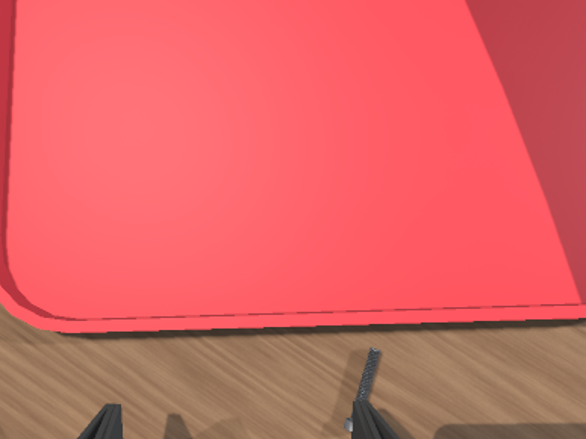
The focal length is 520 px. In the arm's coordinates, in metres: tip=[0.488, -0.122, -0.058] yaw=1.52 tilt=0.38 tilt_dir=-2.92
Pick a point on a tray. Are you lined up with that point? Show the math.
Tray: pixel (336, 77)
Spot straight below the gripper: (246, 405)
Gap right in the picture ≈ 0.035 m
Gap up in the picture ≈ 0.116 m
Picture right, in the arm's axes = (cos(yaw), sin(yaw)) = (cos(1.52), sin(1.52)) = (0.051, 0.999)
Picture up, in the arm's axes = (-sin(yaw), cos(yaw)) = (-0.999, 0.051)
Move = gap right · picture right + gap up · picture up = 0.035 · (0.051, 0.999) + 0.116 · (-0.999, 0.051) = (-0.114, 0.041) m
Goal = tip + move = (0.488, -0.122) + (-0.114, 0.041) = (0.374, -0.081) m
Distance to move = √((-0.114)² + 0.041²) = 0.121 m
Lined up (within 0.02 m)? 0.121 ≥ 0.02, so no
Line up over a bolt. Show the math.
Bolt: pixel (365, 382)
Spot straight below the gripper: (246, 405)
Gap right in the picture ≈ 0.041 m
Gap up in the picture ≈ 0.009 m
Picture right, in the arm's axes = (cos(yaw), sin(yaw)) = (cos(1.52), sin(1.52)) = (0.051, 0.999)
Picture up, in the arm's axes = (-sin(yaw), cos(yaw)) = (-0.999, 0.051)
Move = gap right · picture right + gap up · picture up = 0.041 · (0.051, 0.999) + 0.009 · (-0.999, 0.051) = (-0.007, 0.041) m
Goal = tip + move = (0.488, -0.122) + (-0.007, 0.041) = (0.481, -0.081) m
Distance to move = √((-0.007)² + 0.041²) = 0.042 m
Lined up to begin with (within 0.02 m)? 0.042 ≥ 0.02, so no
